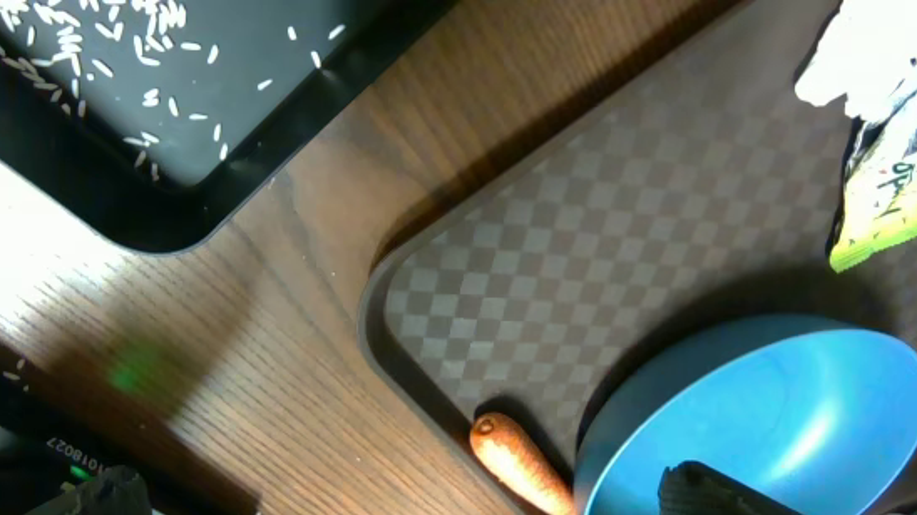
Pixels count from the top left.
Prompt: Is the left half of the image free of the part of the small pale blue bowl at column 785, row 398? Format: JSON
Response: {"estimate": "yes"}

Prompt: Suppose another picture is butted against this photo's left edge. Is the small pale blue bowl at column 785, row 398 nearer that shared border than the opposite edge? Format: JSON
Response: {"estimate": "no"}

